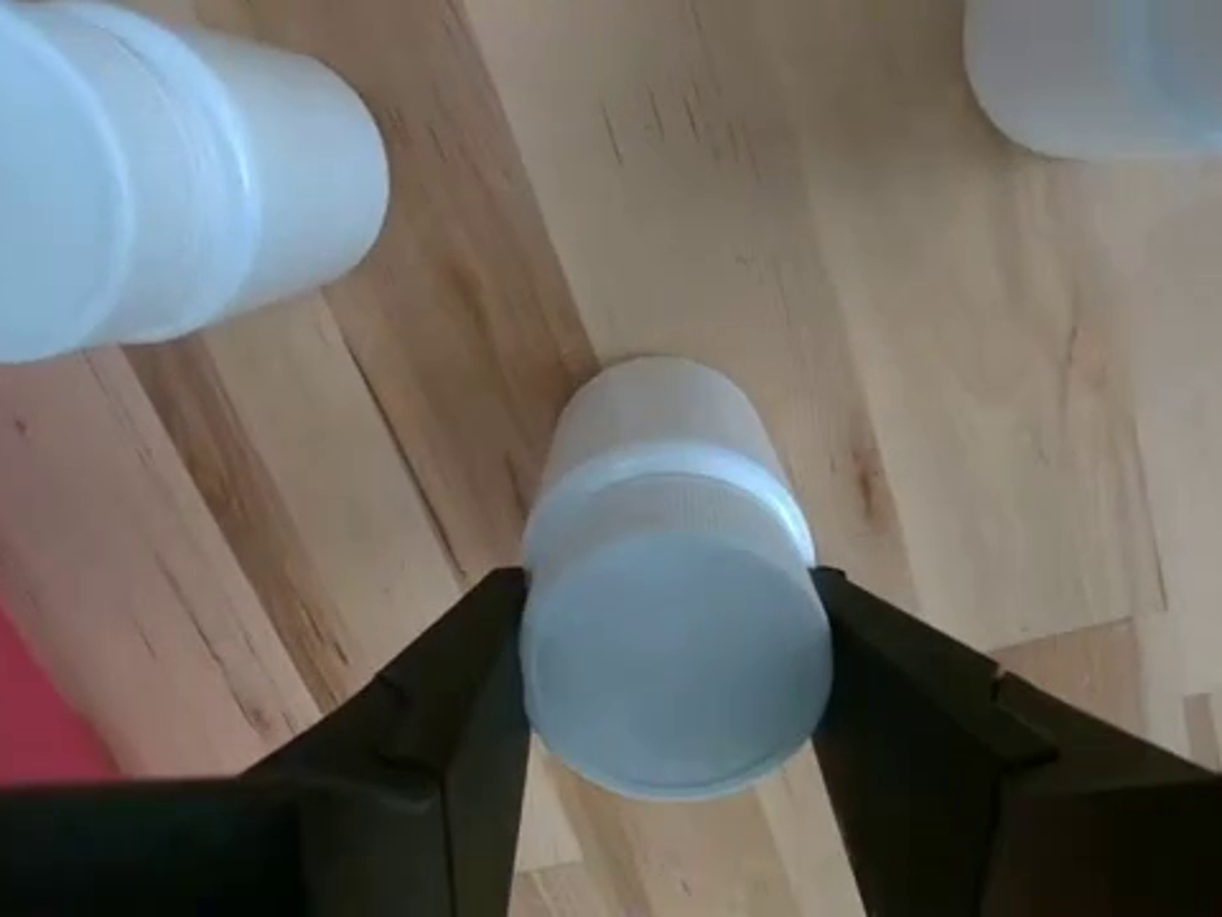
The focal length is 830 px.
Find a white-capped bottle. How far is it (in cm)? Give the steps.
Location: (668, 620)
Opposite edges: (530, 579), (810, 579)
Span in the image = 810 - 530 = 280 px
Physical span ~ 3.1 cm
Distance = focal length * physical span / span in the image = 830 * 3.1 / 280 = 9.2 cm
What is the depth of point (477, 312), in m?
0.152
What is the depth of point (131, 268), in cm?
8.4
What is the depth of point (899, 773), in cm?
7.5
